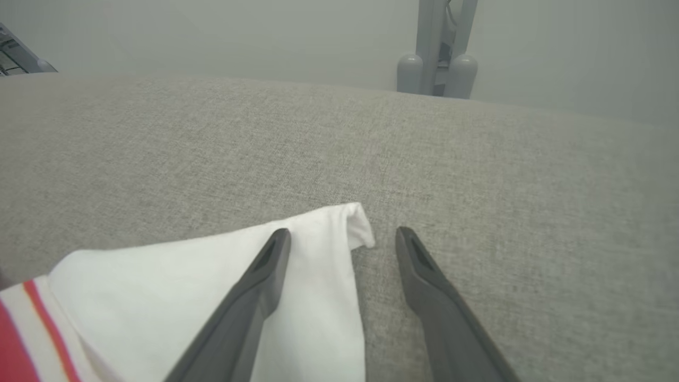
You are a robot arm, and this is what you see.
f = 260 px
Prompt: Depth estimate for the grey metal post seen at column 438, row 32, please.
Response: Approx. 35.5 cm

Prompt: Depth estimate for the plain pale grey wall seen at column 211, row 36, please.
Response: Approx. 46.3 cm

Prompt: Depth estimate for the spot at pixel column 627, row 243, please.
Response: Approx. 9.5 cm

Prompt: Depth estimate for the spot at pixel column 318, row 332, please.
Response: Approx. 8.4 cm

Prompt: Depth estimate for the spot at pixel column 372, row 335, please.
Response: Approx. 8.9 cm

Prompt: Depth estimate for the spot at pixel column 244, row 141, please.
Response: Approx. 15.9 cm

